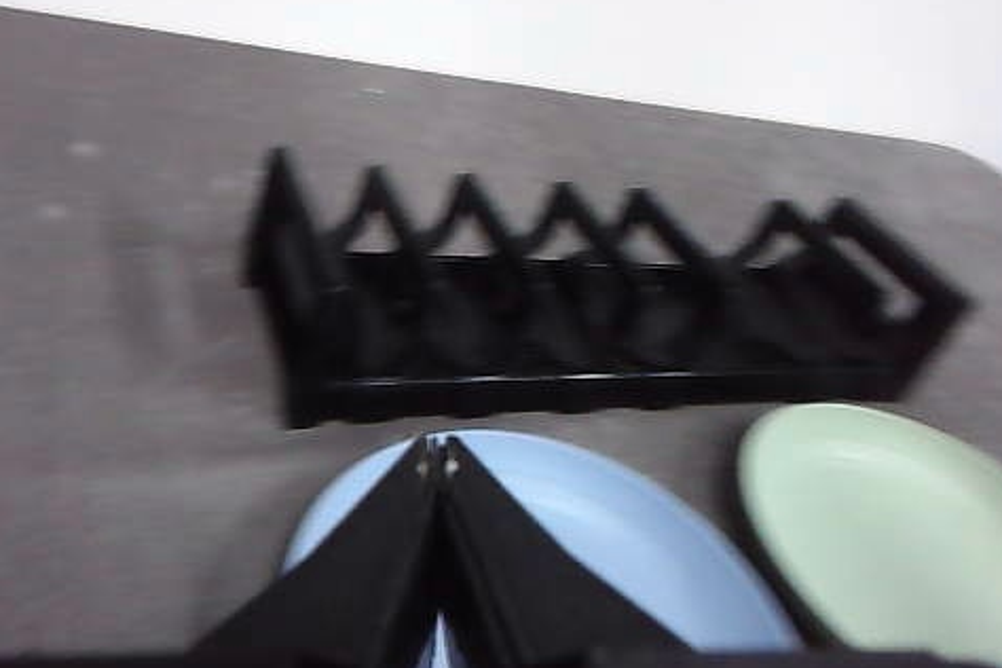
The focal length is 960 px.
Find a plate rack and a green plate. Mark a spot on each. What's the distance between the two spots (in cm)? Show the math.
Plate rack: at (590, 320), depth ≈ 52.5 cm
Green plate: at (929, 542), depth ≈ 48.9 cm
Gap across the image ≈ 19.9 cm
Depth gap = 52.5 - 48.9 = 3.6 cm
Straight-line distance = sqrt(gap across the image^2 + depth gap^2) = sqrt(19.9^2 + 3.6^2) = 20.2 cm
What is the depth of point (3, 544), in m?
0.339
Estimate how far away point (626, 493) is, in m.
0.425
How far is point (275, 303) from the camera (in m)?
0.478
